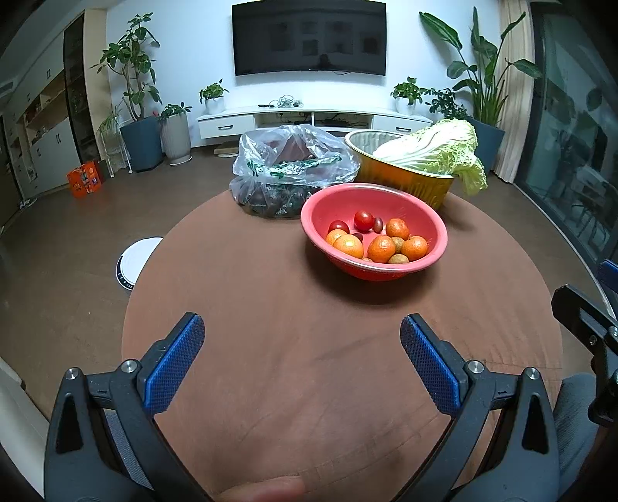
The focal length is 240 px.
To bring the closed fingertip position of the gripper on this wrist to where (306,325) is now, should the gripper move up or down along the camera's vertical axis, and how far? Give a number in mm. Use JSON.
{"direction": "down", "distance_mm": 47}

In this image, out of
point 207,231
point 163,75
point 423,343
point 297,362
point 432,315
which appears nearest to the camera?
point 423,343

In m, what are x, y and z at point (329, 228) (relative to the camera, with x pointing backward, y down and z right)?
(-0.341, -0.029, 0.039)

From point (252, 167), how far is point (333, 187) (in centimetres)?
12.8

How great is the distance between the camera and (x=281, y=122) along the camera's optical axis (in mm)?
1943

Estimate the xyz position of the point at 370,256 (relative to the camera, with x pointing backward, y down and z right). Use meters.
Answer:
(-0.300, 0.010, 0.088)

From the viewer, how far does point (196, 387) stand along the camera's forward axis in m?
0.187

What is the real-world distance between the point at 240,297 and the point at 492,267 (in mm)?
387

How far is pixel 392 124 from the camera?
1691mm

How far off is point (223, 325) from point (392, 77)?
2317 millimetres

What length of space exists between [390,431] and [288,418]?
9.1 centimetres

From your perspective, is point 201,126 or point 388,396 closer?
point 388,396

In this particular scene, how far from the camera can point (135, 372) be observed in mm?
59

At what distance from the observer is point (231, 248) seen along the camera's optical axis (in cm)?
34.5

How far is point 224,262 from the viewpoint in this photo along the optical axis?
1.053 feet

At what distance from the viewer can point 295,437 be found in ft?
0.508

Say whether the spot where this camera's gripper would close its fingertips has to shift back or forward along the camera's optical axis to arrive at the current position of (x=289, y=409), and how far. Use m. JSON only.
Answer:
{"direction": "forward", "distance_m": 0.045}

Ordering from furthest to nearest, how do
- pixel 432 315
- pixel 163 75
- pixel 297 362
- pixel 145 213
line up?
pixel 163 75 > pixel 145 213 > pixel 432 315 > pixel 297 362

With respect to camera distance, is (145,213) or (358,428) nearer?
(358,428)

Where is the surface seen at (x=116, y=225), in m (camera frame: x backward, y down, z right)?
(-1.290, -0.158, -1.290)

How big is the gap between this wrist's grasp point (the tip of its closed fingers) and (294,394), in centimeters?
11.2

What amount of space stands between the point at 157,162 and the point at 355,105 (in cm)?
201.4

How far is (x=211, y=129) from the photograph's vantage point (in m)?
1.802

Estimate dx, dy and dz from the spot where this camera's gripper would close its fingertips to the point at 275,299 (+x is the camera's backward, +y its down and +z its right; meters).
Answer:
(-0.142, 0.024, -0.030)

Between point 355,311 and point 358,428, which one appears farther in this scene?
point 355,311

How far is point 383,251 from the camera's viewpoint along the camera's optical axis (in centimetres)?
28.9

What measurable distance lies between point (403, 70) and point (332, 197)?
6.983 ft
